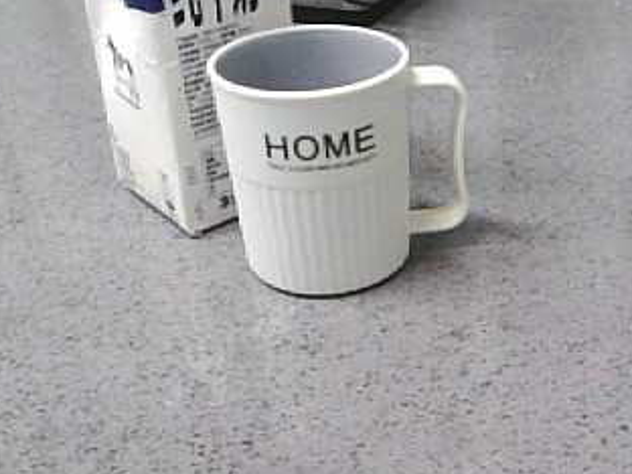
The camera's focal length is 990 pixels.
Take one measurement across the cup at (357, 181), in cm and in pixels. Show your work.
True size ≈ 10.9 cm
Edge pixels: (325, 25), (378, 280)
Apparent size = √((378 − 325)² + (280 − 25)²) = 260 px
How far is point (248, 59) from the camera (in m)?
0.407
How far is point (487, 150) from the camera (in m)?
0.540
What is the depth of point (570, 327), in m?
0.396
